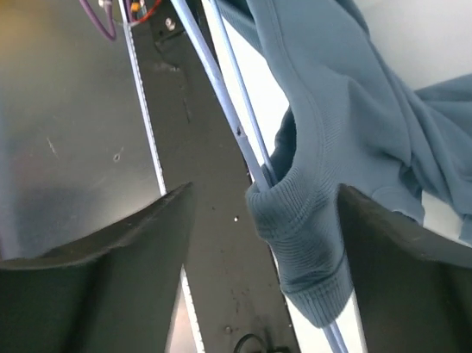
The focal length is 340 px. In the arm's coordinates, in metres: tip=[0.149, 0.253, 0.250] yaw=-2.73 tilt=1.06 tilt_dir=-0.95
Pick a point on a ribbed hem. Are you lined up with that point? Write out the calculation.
Ribbed hem: at (320, 303)
Where the gripper would land, going straight down: (341, 190)
Offset right in the image ≈ 0.019 m (measured in the arm's xy plane; from this camera angle, the point appears left of the landing spot)
Offset up in the image ≈ -0.055 m
Image right, in the arm's axes = (cos(yaw), sin(yaw)) = (cos(-2.73), sin(-2.73)) = (-0.916, -0.400)
Image up, in the arm's axes = (-sin(yaw), cos(yaw)) = (0.400, -0.916)
Move = offset right × image right + offset up × image up = 0.019 × (-0.916, -0.400) + (-0.055) × (0.400, -0.916) = (-0.039, 0.043) m
New position = tip + move = (0.149, 0.253) + (-0.039, 0.043) = (0.110, 0.296) m
Length of the move = √((-0.039)² + 0.043²) = 0.058 m
Lined up (within 0.02 m)? 0.058 ≥ 0.02, so no
